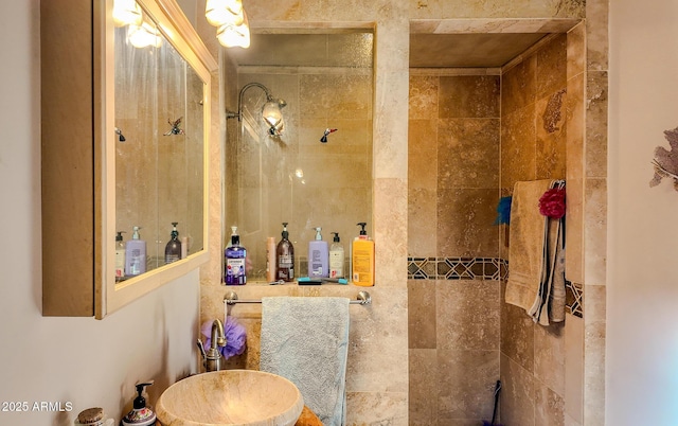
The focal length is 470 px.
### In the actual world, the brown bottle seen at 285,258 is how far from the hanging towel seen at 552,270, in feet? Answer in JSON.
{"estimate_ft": 3.3}

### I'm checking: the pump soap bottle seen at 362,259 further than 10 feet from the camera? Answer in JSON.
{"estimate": false}

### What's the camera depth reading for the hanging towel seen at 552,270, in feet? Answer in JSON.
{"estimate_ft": 5.9}

